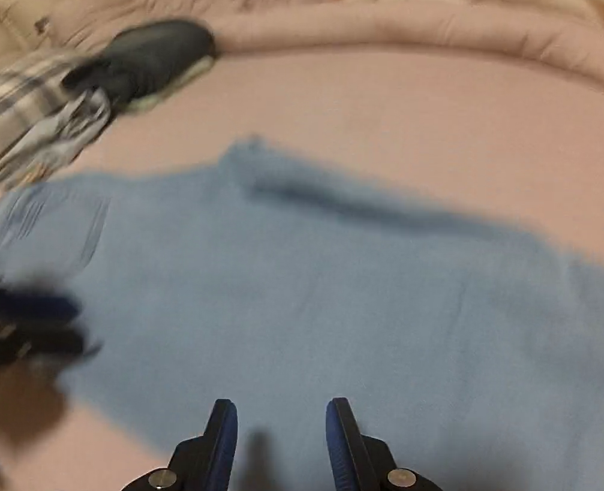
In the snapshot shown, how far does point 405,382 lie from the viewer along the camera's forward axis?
13.9 centimetres

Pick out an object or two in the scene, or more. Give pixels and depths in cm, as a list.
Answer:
- rolled duvet (465,36): 41.8 cm

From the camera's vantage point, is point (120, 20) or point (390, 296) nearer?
point (390, 296)

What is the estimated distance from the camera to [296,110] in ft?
1.196

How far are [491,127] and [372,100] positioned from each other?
123 mm

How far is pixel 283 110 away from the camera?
1.218 ft

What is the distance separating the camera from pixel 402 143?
11.01 inches

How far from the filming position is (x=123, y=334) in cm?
18.5

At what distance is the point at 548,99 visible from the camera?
0.325 metres

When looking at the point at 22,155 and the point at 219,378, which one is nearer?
the point at 219,378

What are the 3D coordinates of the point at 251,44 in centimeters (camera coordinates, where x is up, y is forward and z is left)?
(34.8, 56.2, 7.9)

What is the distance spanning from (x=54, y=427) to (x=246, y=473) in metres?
0.117

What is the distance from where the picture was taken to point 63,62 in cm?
60.2

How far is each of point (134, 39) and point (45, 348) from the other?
0.554 m

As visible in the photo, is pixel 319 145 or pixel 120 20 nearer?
pixel 319 145

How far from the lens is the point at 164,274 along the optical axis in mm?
210

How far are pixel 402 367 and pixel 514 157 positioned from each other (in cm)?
20.1

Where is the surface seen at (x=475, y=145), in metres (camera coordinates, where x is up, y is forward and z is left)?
(0.084, 0.264, -0.136)
